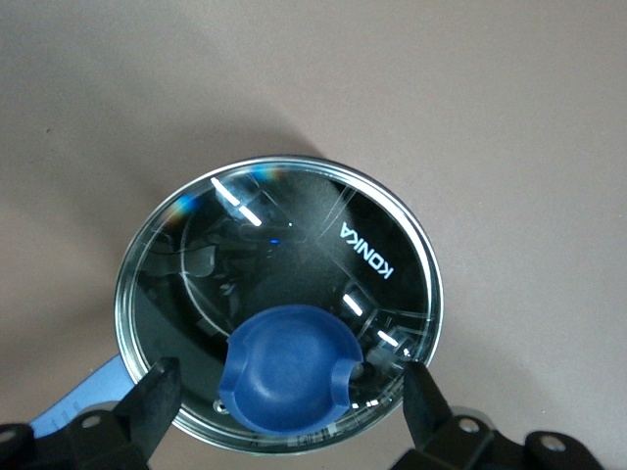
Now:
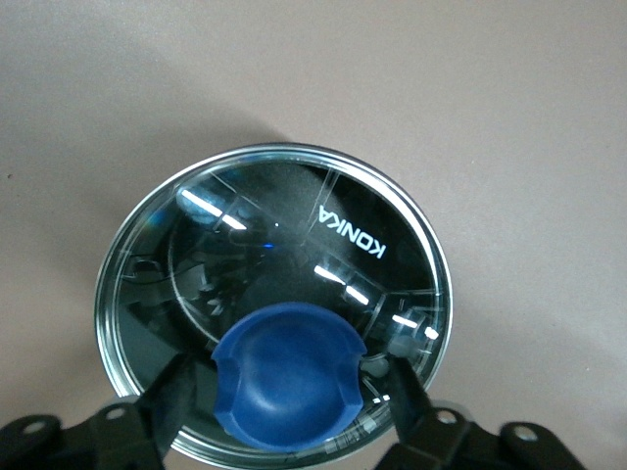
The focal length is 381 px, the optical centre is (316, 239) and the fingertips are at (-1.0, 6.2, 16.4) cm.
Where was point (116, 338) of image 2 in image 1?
[130, 304]
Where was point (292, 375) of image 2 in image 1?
[291, 369]
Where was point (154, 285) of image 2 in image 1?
[163, 257]
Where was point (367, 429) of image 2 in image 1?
[331, 432]
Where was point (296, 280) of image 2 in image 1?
[300, 281]
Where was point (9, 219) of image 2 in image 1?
[38, 170]
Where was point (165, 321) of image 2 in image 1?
[165, 292]
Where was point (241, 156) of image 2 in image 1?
[282, 163]
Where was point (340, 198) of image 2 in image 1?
[362, 219]
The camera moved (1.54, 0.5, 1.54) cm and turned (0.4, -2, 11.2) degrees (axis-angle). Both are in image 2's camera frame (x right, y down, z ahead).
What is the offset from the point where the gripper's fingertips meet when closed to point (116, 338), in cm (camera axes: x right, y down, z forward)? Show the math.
Same point in image 1: (130, 304)
Lens distortion: small
Corrected for the turn = (130, 304) rotated by (-0.4, 2, -11.2) degrees = (162, 339)
Disparity in x = 162 - 116 = 46 px
Pixels from centre = 162 - 316 = -154 px
Depth = (focal length × move right - pixels from centre × move ahead) / disparity = (381 × 1.54 - (-154) × 1.54) / 46 = (586.74 - (-237.16)) / 46 = 823.9 / 46 = 17.9 cm
Right of the camera = (x - centre x) × depth / focal length = (116 - 316) × 17.9 / 381 = -9.4 cm
Down from the camera = (y - centre y) × depth / focal length = (338 - 239) × 17.9 / 381 = 4.7 cm
Offset = (right, down, depth) - fingertips = (-9.4, 4.7, 17.9) - (-1.0, 6.2, 16.4) = (-8.4, -1.5, 1.5) cm
Between the fingers? no
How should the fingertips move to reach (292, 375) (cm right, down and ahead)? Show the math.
Same point in image 1: (291, 369)
Lens distortion: small
Corrected for the turn = (291, 369) rotated by (-0.4, 2, -11.2) degrees = (330, 373)
Disparity in x = 330 - 292 = 38 px
Pixels from centre = 330 - 316 = 14 px
Depth = (focal length × move right - pixels from centre × move ahead) / disparity = (381 × 1.54 - 14 × 1.54) / 38 = (586.74 - 21.56) / 38 = 565.18 / 38 = 14.9 cm
Right of the camera = (x - centre x) × depth / focal length = (292 - 316) × 14.9 / 381 = -0.9 cm
Down from the camera = (y - centre y) × depth / focal length = (375 - 239) × 14.9 / 381 = 5.3 cm
Offset = (right, down, depth) - fingertips = (-0.9, 5.3, 14.9) - (-1.0, 6.2, 16.4) = (0.1, -0.9, -1.5) cm
Between the fingers? maybe
